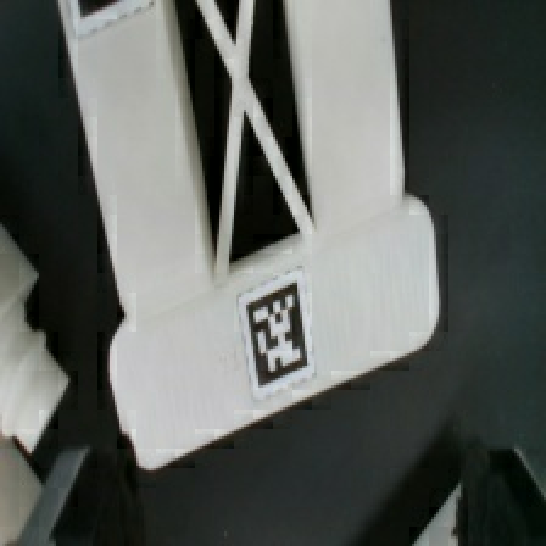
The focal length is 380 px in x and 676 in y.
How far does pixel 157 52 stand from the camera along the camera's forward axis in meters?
0.123

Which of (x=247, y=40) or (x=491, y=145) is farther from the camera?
(x=491, y=145)

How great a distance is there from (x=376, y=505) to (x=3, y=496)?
0.161 meters

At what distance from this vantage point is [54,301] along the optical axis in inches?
6.32

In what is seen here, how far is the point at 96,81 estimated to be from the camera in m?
0.122

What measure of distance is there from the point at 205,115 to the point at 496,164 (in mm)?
123

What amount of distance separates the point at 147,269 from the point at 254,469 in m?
0.076

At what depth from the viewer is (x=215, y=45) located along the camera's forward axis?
151 mm

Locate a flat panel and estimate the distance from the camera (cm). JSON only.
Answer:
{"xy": [244, 269], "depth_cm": 14.3}

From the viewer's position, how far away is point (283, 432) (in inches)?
6.93

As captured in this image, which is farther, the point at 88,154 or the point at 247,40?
the point at 88,154

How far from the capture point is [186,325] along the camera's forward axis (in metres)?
0.142

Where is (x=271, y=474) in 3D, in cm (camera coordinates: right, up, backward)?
(-0.2, -5.4, -17.8)

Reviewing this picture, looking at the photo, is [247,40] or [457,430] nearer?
[247,40]

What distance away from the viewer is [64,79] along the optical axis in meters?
0.149

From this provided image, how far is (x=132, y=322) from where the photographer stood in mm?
140

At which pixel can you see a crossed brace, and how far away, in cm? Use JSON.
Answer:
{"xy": [232, 110], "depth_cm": 13.5}

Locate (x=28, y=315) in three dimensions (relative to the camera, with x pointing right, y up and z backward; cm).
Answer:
(-10.3, -1.1, -16.0)

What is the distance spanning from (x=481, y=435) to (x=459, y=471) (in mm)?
14
